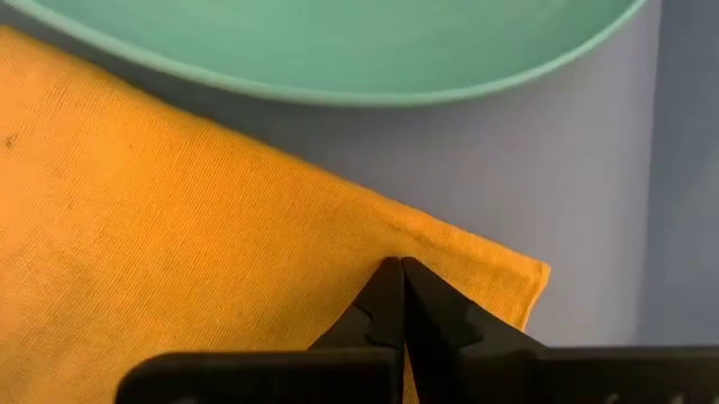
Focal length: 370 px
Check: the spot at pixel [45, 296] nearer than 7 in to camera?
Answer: Yes.
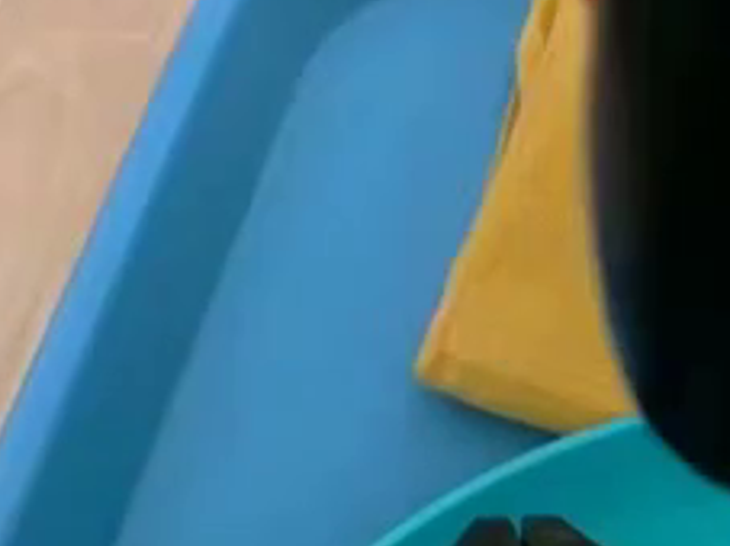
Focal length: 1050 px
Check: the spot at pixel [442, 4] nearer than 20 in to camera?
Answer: Yes.
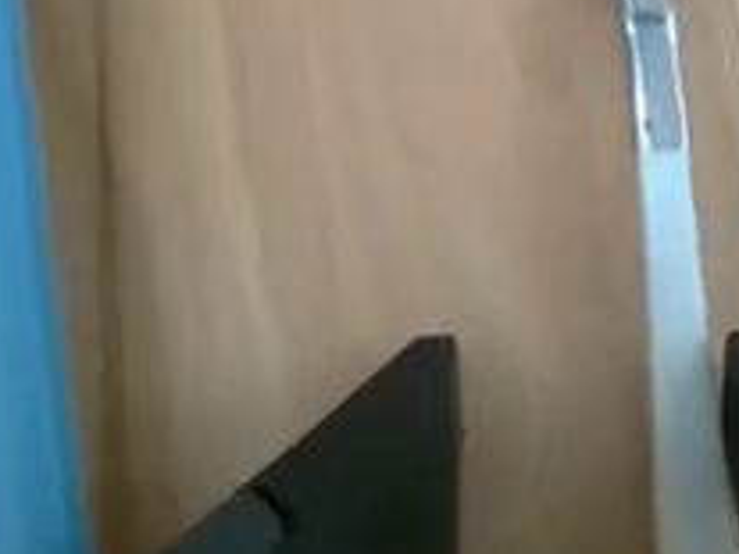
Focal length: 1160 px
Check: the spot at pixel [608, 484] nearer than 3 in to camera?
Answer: No.
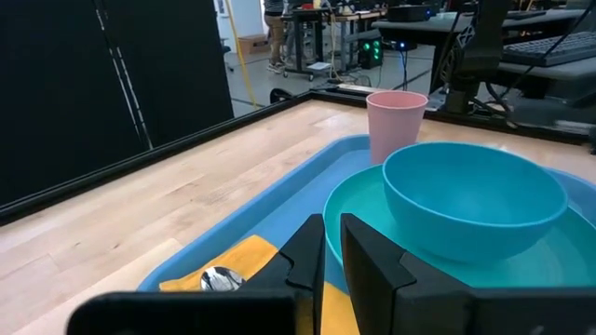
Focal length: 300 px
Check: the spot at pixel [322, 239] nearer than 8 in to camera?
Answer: Yes.
